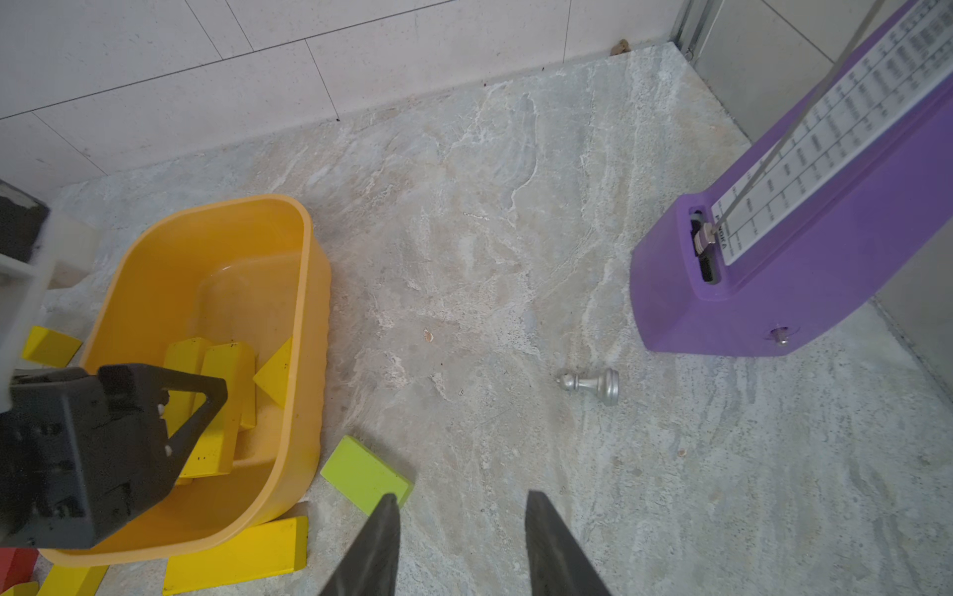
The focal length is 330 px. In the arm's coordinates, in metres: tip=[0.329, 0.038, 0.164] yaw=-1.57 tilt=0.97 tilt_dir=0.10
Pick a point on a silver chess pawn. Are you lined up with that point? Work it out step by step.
Silver chess pawn: at (591, 384)
Going straight down, the gripper lands at: (496, 508)
Offset right in the image ≈ 0.073 m
Offset up in the image ≈ 0.075 m
Image right, in the arm's axes = (cos(yaw), sin(yaw)) = (cos(-1.57), sin(-1.57)) = (0.001, -1.000)
Image up, in the arm's axes = (-sin(yaw), cos(yaw)) = (1.000, 0.001)
Move = offset right · image right + offset up · image up = 0.073 · (0.001, -1.000) + 0.075 · (1.000, 0.001) = (0.075, -0.073) m
Target = tip + move = (0.329, 0.038) + (0.075, -0.073) = (0.404, -0.035) m
Distance to move = √(0.075² + (-0.073)²) = 0.105 m
Lined up (within 0.02 m)? 0.105 ≥ 0.02, so no
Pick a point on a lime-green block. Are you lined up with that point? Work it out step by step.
Lime-green block: at (365, 474)
Going straight down, the gripper lands at: (496, 508)
Offset right in the image ≈ -0.090 m
Offset up in the image ≈ 0.019 m
Image right, in the arm's axes = (cos(yaw), sin(yaw)) = (cos(-1.57), sin(-1.57)) = (0.001, -1.000)
Image up, in the arm's axes = (-sin(yaw), cos(yaw)) = (1.000, 0.001)
Move = offset right · image right + offset up · image up = -0.090 · (0.001, -1.000) + 0.019 · (1.000, 0.001) = (0.019, 0.090) m
Target = tip + move = (0.329, 0.038) + (0.019, 0.090) = (0.348, 0.128) m
Distance to move = √(0.019² + 0.090²) = 0.092 m
Lined up (within 0.02 m)? 0.092 ≥ 0.02, so no
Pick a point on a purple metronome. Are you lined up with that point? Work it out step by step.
Purple metronome: at (773, 259)
Going straight down, the gripper lands at: (496, 508)
Offset right in the image ≈ 0.153 m
Offset up in the image ≈ 0.107 m
Image right, in the arm's axes = (cos(yaw), sin(yaw)) = (cos(-1.57), sin(-1.57)) = (0.001, -1.000)
Image up, in the arm's axes = (-sin(yaw), cos(yaw)) = (1.000, 0.001)
Move = offset right · image right + offset up · image up = 0.153 · (0.001, -1.000) + 0.107 · (1.000, 0.001) = (0.107, -0.153) m
Target = tip + move = (0.329, 0.038) + (0.107, -0.153) = (0.436, -0.115) m
Distance to move = √(0.107² + (-0.153)²) = 0.187 m
Lined up (within 0.02 m)? 0.187 ≥ 0.02, so no
